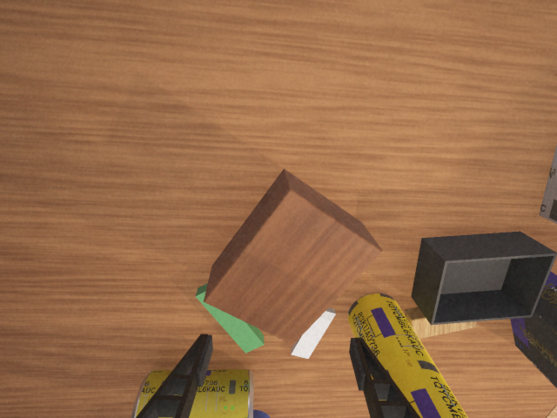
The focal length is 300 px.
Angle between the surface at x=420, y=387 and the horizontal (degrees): 90 deg
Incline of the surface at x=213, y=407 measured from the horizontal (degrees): 61 deg
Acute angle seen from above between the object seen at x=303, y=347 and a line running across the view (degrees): 68 deg
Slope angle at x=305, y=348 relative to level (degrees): 0 deg
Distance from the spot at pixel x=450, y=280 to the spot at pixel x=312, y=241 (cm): 17.8 cm
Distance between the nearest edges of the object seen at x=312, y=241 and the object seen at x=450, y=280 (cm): 6.2 cm
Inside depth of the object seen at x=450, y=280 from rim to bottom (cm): 3.6 cm
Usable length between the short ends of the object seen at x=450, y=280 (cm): 9.2 cm
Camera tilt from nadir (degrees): 24 deg
